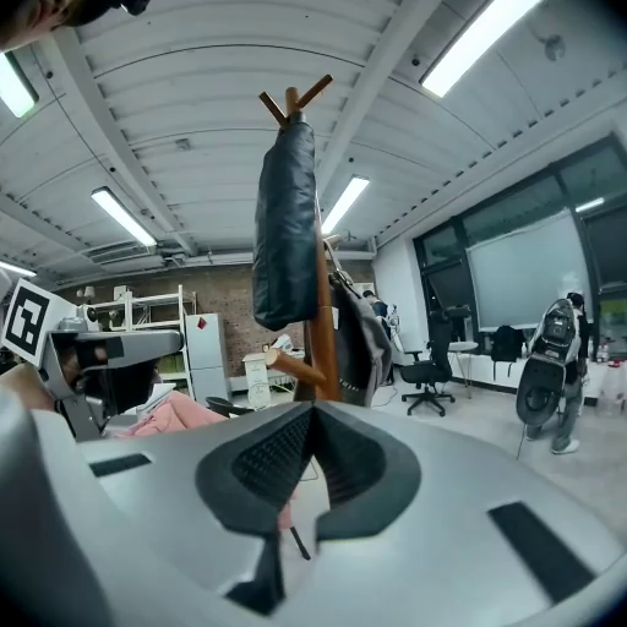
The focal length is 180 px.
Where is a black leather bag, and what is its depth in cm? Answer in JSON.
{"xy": [284, 245], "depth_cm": 16.0}
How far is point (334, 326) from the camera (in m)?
0.241
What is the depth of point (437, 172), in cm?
161.3
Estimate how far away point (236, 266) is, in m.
3.088
